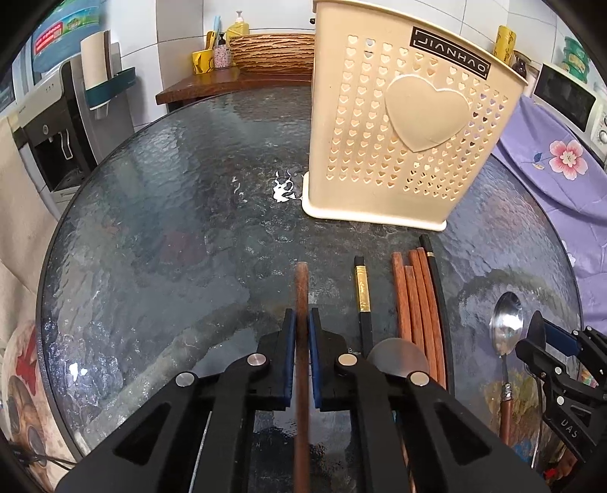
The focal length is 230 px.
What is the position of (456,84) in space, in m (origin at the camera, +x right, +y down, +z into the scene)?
(0.087, -0.096, 0.083)

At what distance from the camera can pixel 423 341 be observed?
4.77 inches

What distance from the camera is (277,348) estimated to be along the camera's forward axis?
0.082 m

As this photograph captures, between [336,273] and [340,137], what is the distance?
0.088 m

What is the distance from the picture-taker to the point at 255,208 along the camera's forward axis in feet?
0.614

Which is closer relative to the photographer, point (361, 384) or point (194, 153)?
point (361, 384)

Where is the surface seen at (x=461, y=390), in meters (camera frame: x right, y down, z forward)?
(0.103, 0.088, 0.106)

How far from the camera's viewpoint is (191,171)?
0.219 meters

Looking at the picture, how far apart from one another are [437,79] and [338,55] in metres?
0.056

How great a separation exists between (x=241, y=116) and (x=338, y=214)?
0.265m

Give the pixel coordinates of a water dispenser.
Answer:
(57,128)

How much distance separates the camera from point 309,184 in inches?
6.57

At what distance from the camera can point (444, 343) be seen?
0.121m

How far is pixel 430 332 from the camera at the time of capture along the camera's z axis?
4.87 inches

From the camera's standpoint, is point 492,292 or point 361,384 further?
point 492,292

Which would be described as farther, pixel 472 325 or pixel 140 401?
pixel 472 325

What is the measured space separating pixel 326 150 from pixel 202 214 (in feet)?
0.372

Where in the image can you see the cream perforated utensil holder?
[405,125]

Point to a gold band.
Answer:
[362,292]

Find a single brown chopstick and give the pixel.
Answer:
(302, 288)

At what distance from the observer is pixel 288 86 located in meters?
0.462
